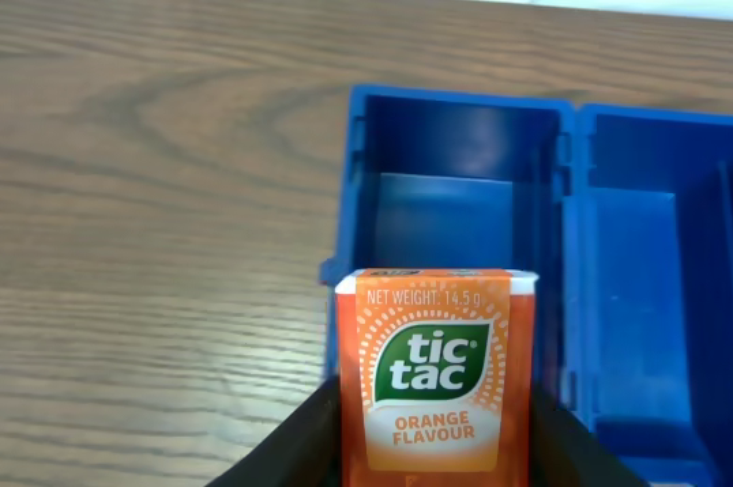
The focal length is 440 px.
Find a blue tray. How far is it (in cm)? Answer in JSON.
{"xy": [461, 180], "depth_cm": 27.0}
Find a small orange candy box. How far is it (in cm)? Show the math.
Location: (433, 323)
Edge pixels: (341, 378), (530, 378)
Apparent size = 530 − 341 = 189 px
True size ≈ 3.5 cm
Depth = focal length × true size / apparent size = 440 × 3.5 / 189 = 8.1 cm
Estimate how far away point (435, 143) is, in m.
0.230
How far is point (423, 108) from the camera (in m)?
0.199
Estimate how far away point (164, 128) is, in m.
0.270
